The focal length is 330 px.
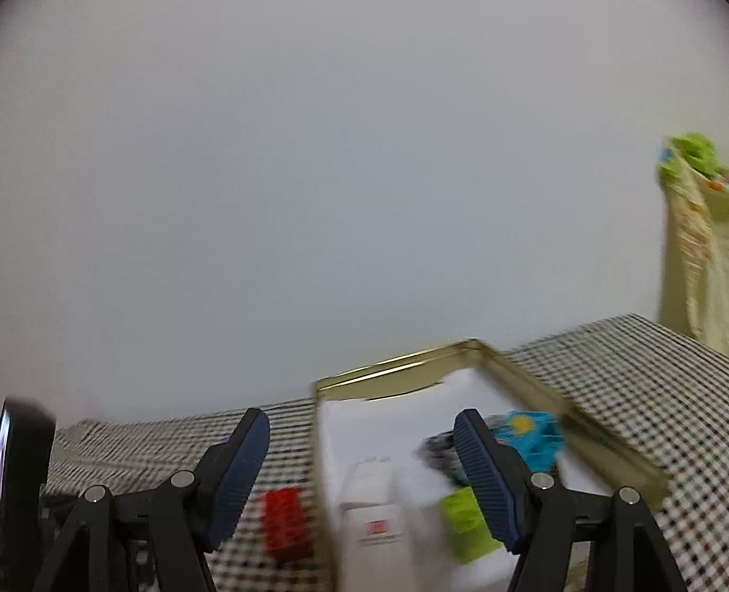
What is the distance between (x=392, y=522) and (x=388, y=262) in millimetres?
287

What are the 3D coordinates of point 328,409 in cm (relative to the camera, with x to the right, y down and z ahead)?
(-3.7, 11.6, 31.8)

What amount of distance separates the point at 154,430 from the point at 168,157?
0.388m

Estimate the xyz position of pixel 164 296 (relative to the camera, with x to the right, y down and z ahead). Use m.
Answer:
(-0.274, -0.005, 0.392)

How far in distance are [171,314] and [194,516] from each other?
1.347 ft

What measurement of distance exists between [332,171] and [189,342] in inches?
11.59

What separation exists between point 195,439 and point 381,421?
0.798 feet

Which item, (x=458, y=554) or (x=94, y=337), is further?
(x=94, y=337)

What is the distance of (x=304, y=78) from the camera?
12.89 inches

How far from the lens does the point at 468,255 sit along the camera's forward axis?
388 millimetres

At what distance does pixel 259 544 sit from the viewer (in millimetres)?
184

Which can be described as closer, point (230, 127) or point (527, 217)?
point (230, 127)

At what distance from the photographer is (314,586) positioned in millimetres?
144

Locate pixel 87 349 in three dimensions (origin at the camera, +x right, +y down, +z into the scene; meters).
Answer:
(-0.472, 0.078, 0.405)

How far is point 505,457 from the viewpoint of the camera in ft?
0.255

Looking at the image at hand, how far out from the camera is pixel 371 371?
345 mm

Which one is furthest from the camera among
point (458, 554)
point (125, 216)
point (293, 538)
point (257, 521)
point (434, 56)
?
point (125, 216)

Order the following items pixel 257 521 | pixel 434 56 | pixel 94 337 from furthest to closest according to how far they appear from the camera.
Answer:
pixel 94 337 → pixel 434 56 → pixel 257 521

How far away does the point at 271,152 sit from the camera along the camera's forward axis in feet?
1.153

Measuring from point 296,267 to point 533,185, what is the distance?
0.321 metres

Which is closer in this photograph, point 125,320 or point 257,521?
point 257,521

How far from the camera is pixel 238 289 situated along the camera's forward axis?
15.40 inches

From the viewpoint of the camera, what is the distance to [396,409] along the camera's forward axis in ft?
1.075
